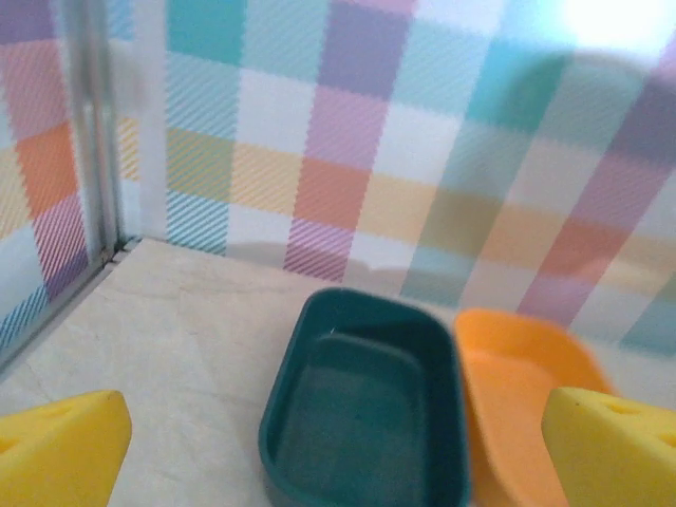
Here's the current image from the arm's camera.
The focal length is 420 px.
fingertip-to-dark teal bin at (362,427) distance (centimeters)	33.5
